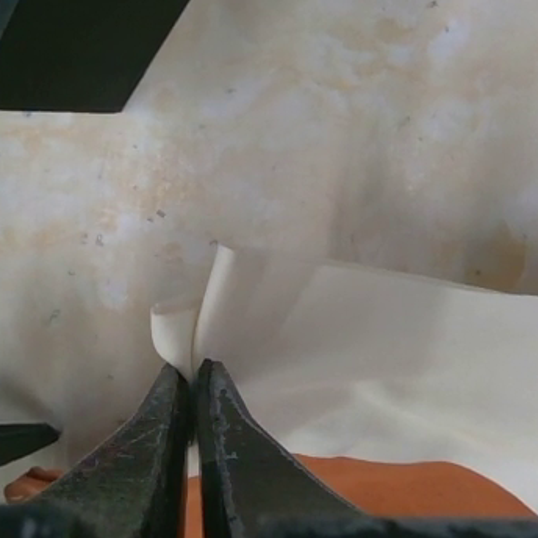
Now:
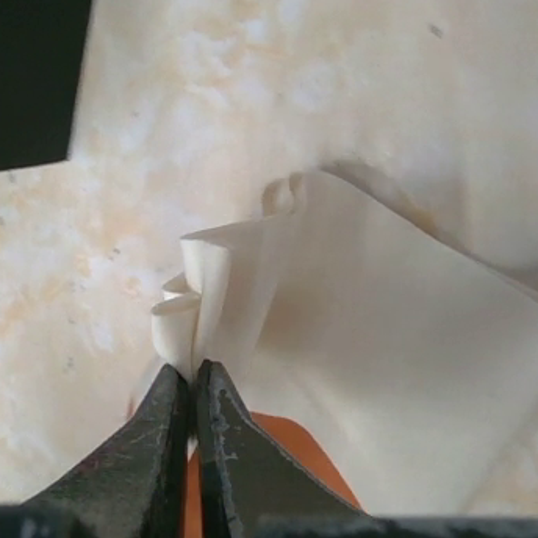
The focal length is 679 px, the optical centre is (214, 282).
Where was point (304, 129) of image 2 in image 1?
[424, 151]
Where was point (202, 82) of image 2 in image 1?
[323, 82]
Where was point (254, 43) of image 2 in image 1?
[394, 65]
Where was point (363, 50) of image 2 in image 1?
[504, 103]
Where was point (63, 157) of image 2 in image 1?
[120, 108]
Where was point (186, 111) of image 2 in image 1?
[296, 103]
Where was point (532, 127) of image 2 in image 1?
out of view
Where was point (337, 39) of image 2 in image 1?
[481, 87]
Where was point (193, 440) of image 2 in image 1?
on the gripper
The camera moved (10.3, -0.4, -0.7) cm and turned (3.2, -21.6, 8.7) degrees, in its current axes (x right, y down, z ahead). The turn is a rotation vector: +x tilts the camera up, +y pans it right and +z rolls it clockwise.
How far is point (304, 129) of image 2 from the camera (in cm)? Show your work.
Same point in image 1: (424, 151)
Lens distortion: small
Without the rotation = (424, 151) rotated by (-3.2, 21.6, -8.7) degrees = (727, 108)
Shift in x = 727 - 304 = 423 px
Pixels from centre = 727 - 214 = 513 px
Depth = (focal length * move right - pixels from centre * move ahead) / shift = (679 * 10.3 - 513 * (-0.7)) / 423 = (6993.7 - (-359.1)) / 423 = 7352.8 / 423 = 17.4 cm
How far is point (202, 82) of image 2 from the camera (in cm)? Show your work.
Same point in image 1: (323, 82)
Lens distortion: small
Without the rotation = (323, 82) rotated by (-3.2, 21.6, -8.7) degrees = (577, 62)
Shift in x = 577 - 202 = 375 px
Pixels from centre = 577 - 214 = 363 px
Depth = (focal length * move right - pixels from centre * move ahead) / shift = (679 * 10.3 - 363 * (-0.7)) / 375 = (6993.7 - (-254.1)) / 375 = 7247.8 / 375 = 19.3 cm
